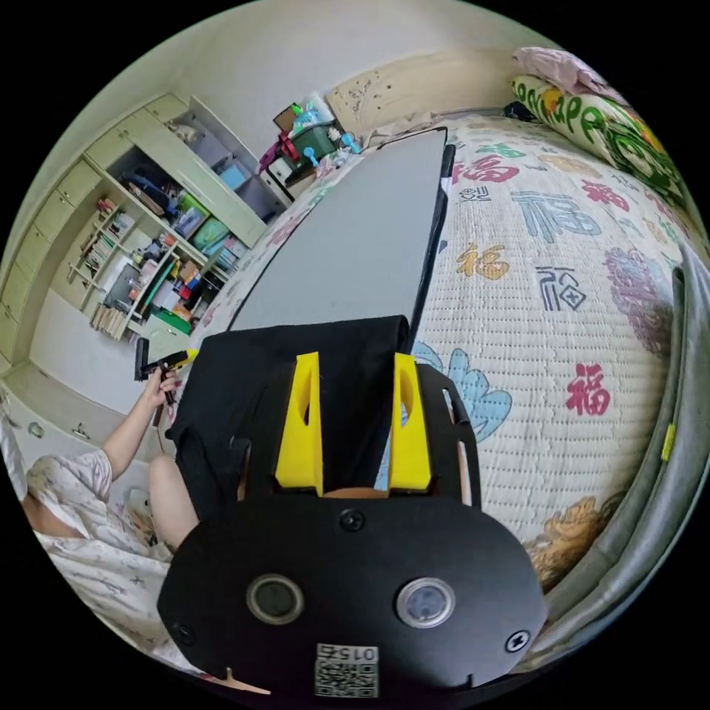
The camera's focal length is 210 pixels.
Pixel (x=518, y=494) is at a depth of 16.0cm.
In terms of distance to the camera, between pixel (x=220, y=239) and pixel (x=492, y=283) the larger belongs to pixel (x=220, y=239).
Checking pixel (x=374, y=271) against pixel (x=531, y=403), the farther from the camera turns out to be pixel (x=374, y=271).
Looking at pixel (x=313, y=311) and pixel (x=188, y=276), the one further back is pixel (x=188, y=276).
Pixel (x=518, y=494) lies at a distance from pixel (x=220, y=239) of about 403.6cm.
